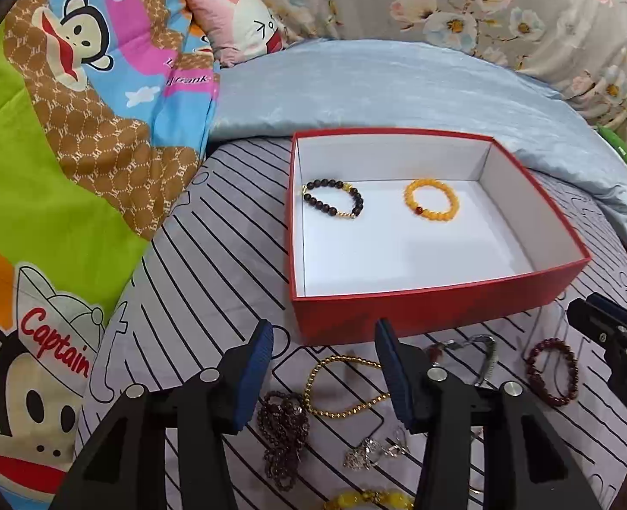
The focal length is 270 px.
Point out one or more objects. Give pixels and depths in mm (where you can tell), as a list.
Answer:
- amber bead bracelet [432,201]
- dark bead bracelet [332,199]
- dark bead necklace [283,431]
- folded quilt [387,90]: 401 mm
- box [430,306]: 134 mm
- gold bead chain [344,388]

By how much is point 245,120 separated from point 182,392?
36.0 cm

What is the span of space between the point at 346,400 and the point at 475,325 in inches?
4.39

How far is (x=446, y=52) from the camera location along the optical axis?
0.70 metres

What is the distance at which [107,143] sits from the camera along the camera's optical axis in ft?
0.79

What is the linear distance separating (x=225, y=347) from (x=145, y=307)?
89 millimetres

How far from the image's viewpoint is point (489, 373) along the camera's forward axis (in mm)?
145

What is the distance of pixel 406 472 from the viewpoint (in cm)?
11.4

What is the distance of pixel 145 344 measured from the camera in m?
0.17

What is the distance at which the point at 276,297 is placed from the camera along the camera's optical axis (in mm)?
199

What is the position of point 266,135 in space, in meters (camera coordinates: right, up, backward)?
(-0.068, 0.169, -0.346)

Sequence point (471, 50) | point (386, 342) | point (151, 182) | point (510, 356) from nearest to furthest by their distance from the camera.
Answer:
1. point (386, 342)
2. point (510, 356)
3. point (151, 182)
4. point (471, 50)

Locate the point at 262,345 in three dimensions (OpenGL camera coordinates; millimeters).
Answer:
(-21, -36, -102)

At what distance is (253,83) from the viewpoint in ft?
1.50

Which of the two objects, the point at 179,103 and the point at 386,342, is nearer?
the point at 386,342

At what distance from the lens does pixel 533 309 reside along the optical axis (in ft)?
0.55

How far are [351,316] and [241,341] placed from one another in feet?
0.28

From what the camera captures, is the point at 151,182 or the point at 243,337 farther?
the point at 151,182
